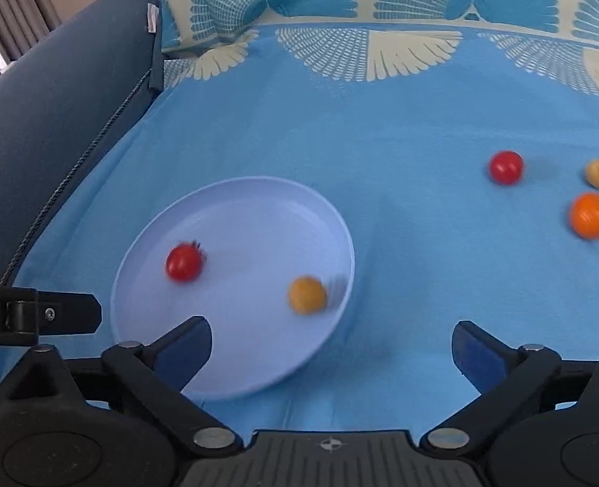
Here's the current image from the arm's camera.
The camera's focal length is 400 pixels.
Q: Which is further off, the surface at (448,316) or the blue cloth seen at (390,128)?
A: the blue cloth seen at (390,128)
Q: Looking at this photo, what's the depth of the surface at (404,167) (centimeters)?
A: ~35 centimeters
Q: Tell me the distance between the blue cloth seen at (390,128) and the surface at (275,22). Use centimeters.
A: ~29 centimeters
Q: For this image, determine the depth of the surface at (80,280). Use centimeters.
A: ~34 centimeters
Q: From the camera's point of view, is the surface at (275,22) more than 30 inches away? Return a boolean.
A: false
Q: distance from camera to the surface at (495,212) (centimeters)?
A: ~30 centimeters
